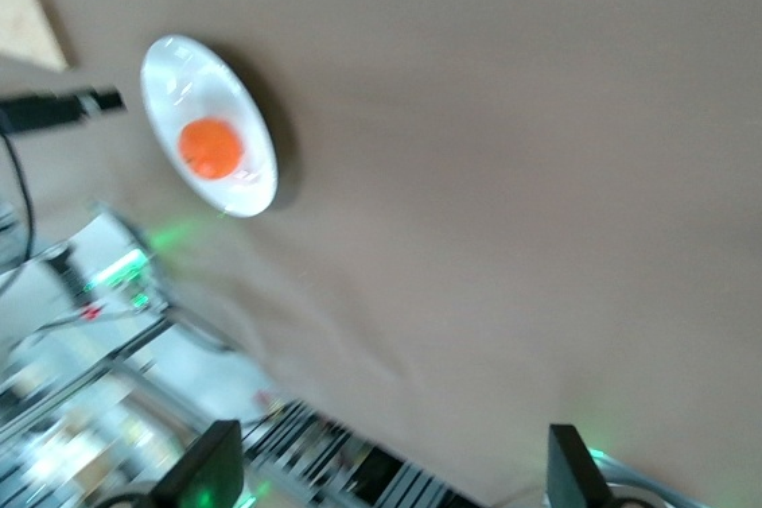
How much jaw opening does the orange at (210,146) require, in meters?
About 0.074 m, judging by the image.
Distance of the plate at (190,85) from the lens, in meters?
The plate at (190,85) sits about 0.636 m away.
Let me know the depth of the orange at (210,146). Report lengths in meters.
It's roughly 0.618 m from the lens.
